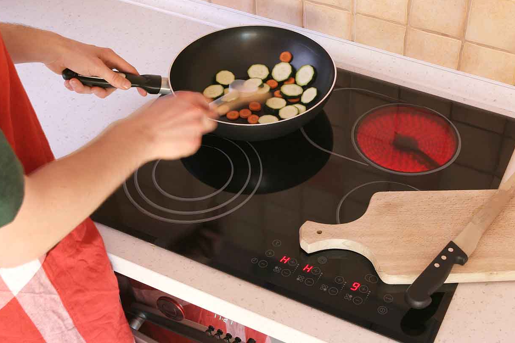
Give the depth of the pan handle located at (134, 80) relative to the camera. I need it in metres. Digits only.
1.378
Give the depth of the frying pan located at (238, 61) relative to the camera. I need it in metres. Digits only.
1.594
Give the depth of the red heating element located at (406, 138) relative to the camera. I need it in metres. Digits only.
1.474
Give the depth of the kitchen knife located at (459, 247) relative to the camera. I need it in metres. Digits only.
1.228
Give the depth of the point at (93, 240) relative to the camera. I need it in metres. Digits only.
1.274
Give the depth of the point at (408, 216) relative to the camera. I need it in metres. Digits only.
1.296
